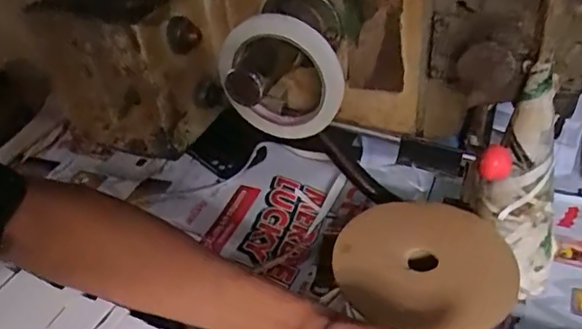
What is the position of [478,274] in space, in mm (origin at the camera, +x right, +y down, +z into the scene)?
(146, 85, 415)

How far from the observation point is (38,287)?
415mm

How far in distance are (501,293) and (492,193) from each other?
9.2 cm

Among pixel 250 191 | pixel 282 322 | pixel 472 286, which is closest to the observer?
pixel 282 322

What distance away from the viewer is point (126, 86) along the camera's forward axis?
0.440 metres

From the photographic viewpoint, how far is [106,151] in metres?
0.785

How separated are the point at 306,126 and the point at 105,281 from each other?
0.191 m

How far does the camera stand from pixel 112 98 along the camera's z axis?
456 mm

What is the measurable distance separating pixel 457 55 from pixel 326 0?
0.366 feet

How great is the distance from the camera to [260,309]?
1.164 feet

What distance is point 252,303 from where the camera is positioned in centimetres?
35.7

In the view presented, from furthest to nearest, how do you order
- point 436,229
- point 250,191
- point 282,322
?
point 250,191 > point 436,229 > point 282,322

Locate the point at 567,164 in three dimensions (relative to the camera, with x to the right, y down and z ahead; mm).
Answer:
(320, 0, 617)

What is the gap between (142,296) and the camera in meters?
0.371

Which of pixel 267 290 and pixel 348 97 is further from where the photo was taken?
pixel 348 97

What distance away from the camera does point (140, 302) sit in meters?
0.372

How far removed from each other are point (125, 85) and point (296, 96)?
0.473ft

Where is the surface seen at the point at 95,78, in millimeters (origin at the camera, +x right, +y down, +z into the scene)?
(-164, -72, 451)

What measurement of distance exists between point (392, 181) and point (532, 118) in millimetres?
299

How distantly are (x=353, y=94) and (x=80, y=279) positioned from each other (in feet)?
0.864

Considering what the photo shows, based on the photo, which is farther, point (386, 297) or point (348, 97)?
point (348, 97)

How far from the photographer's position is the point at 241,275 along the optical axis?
361mm

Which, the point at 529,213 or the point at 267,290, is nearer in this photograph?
the point at 267,290
